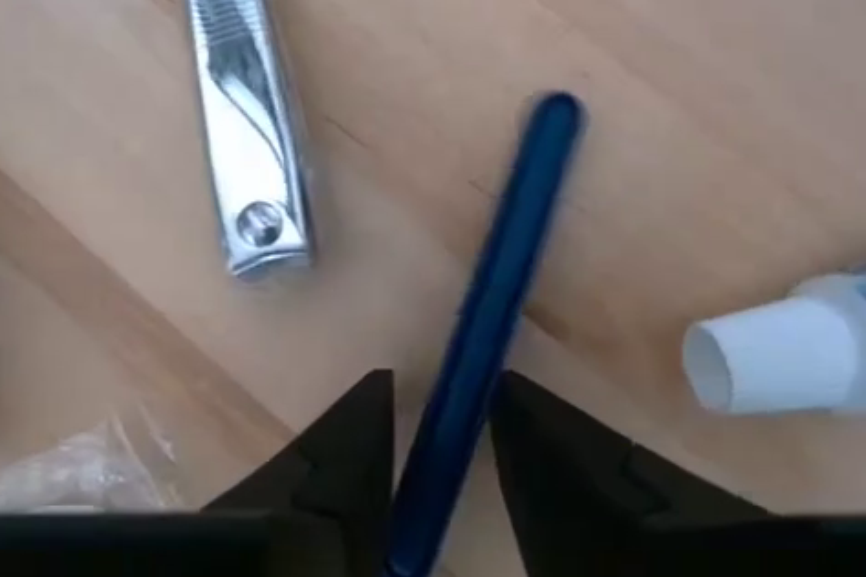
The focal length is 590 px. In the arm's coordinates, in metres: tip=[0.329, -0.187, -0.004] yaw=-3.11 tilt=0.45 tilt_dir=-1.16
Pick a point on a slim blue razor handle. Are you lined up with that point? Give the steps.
Slim blue razor handle: pixel (482, 337)
Where the gripper would land: (445, 401)
Offset right in the picture ≈ 0.007 m
Offset up in the picture ≈ 0.012 m
Picture right, in the arm's axes = (cos(yaw), sin(yaw)) = (cos(-3.11), sin(-3.11)) = (-1.000, -0.032)
Picture up, in the arm's axes = (-sin(yaw), cos(yaw)) = (0.032, -1.000)
Move = offset right × picture right + offset up × picture up = 0.007 × (-1.000, -0.032) + 0.012 × (0.032, -1.000) = (-0.007, -0.012) m
New position = tip + move = (0.329, -0.187) + (-0.007, -0.012) = (0.322, -0.199) m
Distance to move = √((-0.007)² + (-0.012)²) = 0.014 m
Lined up (within 0.02 m)? 0.014 < 0.02, so yes
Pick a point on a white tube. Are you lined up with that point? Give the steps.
White tube: pixel (826, 337)
Where the gripper would land: (445, 401)
Offset right in the picture ≈ 0.055 m
Offset up in the picture ≈ 0.012 m
Picture right, in the arm's axes = (cos(yaw), sin(yaw)) = (cos(-3.11), sin(-3.11)) = (-1.000, -0.032)
Picture up, in the arm's axes = (-sin(yaw), cos(yaw)) = (0.032, -1.000)
Move = offset right × picture right + offset up × picture up = 0.055 × (-1.000, -0.032) + 0.012 × (0.032, -1.000) = (-0.055, -0.014) m
New position = tip + move = (0.329, -0.187) + (-0.055, -0.014) = (0.274, -0.201) m
Distance to move = √((-0.055)² + (-0.014)²) = 0.057 m
Lined up (within 0.02 m)? 0.057 ≥ 0.02, so no
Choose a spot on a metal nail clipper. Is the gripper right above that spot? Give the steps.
Metal nail clipper: pixel (242, 118)
Where the gripper would land: (445, 401)
Offset right in the picture ≈ -0.034 m
Offset up in the picture ≈ 0.051 m
Picture right, in the arm's axes = (cos(yaw), sin(yaw)) = (cos(-3.11), sin(-3.11)) = (-1.000, -0.032)
Picture up, in the arm's axes = (-sin(yaw), cos(yaw)) = (0.032, -1.000)
Move = offset right × picture right + offset up × picture up = -0.034 × (-1.000, -0.032) + 0.051 × (0.032, -1.000) = (0.036, -0.050) m
New position = tip + move = (0.329, -0.187) + (0.036, -0.050) = (0.365, -0.237) m
Distance to move = √(0.036² + (-0.050)²) = 0.062 m
Lined up (within 0.02 m)? 0.062 ≥ 0.02, so no
